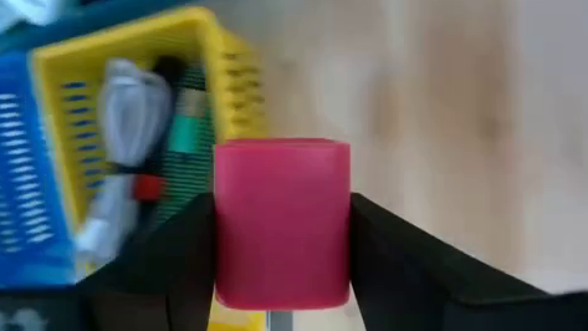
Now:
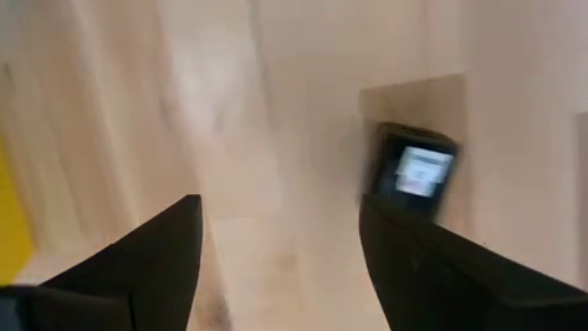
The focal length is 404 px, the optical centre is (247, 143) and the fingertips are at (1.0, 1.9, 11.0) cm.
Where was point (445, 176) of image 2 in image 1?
out of view
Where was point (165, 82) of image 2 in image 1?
[500, 96]
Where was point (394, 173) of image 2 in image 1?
out of view
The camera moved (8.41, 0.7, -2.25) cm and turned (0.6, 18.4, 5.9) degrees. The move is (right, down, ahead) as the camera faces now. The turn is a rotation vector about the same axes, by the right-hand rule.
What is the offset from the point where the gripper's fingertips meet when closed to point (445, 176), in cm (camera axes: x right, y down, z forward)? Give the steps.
Same point in image 1: out of view, so can't triangulate
Estimated depth ≈ 16.3 cm
Right of the camera = (x − centre x) × depth ÷ focal length = (445 − 247) × 16.3 ÷ 404 = 8.0 cm
Down from the camera = (y − centre y) × depth ÷ focal length = (176 − 143) × 16.3 ÷ 404 = 1.3 cm
Offset = (right, down, depth) − fingertips = (8.0, 1.3, 16.3) − (1.0, 1.9, 11.0) = (7.0, -0.6, 5.3) cm
Between the fingers? no
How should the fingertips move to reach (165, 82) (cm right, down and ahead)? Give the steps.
Same point in image 1: (500, 96)
Lens distortion: small
Without the rotation = (500, 96) rotated by (-0.6, -18.4, -5.9) degrees = (340, 90)
Parallax in x = 340 − 165 = 175 px
Pixels from centre = 340 − 247 = 93 px
Depth = (focal length × move right − pixels from centre × move ahead) ÷ parallax = (404 × 8.41 − 93 × (-2.25)) ÷ 175 = (3397.64 − (-209.25)) ÷ 175 = 3606.89 ÷ 175 = 20.6 cm
Right of the camera = (x − centre x) × depth ÷ focal length = (165 − 247) × 20.6 ÷ 404 = -4.2 cm
Down from the camera = (y − centre y) × depth ÷ focal length = (82 − 143) × 20.6 ÷ 404 = -3.1 cm
Offset = (right, down, depth) − fingertips = (-4.2, -3.1, 20.6) − (1.0, 1.9, 11.0) = (-5.2, -5.0, 9.6) cm
Between the fingers? no
